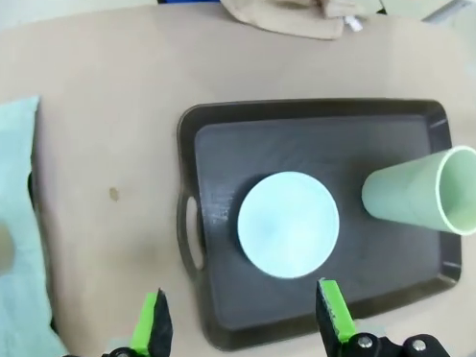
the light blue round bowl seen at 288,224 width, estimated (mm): 115
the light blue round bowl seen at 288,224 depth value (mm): 375
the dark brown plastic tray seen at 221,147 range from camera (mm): 410
